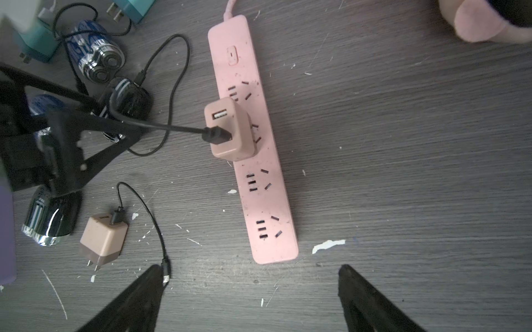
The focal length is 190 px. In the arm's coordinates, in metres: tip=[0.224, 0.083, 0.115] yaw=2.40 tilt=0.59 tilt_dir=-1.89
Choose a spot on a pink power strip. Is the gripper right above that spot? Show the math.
Pink power strip: pixel (257, 172)
Spot straight below the gripper: (280, 232)
Offset right in the image: about -0.020 m
Offset up in the image: about 0.052 m
Image right, in the arm's axes = (cos(yaw), sin(yaw)) = (cos(2.40), sin(2.40)) = (-0.737, 0.675)
Image up, in the arm's axes = (-sin(yaw), cos(yaw)) = (-0.675, -0.737)
Move = offset right * image right + offset up * image up = -0.020 * (-0.737, 0.675) + 0.052 * (-0.675, -0.737) = (-0.020, -0.052) m
Target = tip + move = (0.224, 0.083) + (-0.020, -0.052) = (0.204, 0.031) m
Distance to move = sqrt((-0.020)^2 + (-0.052)^2) = 0.056 m
Lined up (within 0.02 m)? 0.056 >= 0.02, so no
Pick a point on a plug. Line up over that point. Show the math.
Plug: pixel (104, 235)
Spot straight below the gripper: (280, 232)
Offset right in the image: about -0.210 m
Offset up in the image: about -0.018 m
Image right, in the arm's axes = (cos(yaw), sin(yaw)) = (cos(2.40), sin(2.40)) = (-0.737, 0.675)
Image up, in the arm's axes = (-sin(yaw), cos(yaw)) = (-0.675, -0.737)
Move = offset right * image right + offset up * image up = -0.210 * (-0.737, 0.675) + (-0.018) * (-0.675, -0.737) = (0.167, -0.128) m
Target = tip + move = (0.224, 0.083) + (0.167, -0.128) = (0.391, -0.045) m
Distance to move = sqrt(0.167^2 + (-0.128)^2) = 0.210 m
Lined up before moving (within 0.02 m)? 0.210 >= 0.02, so no
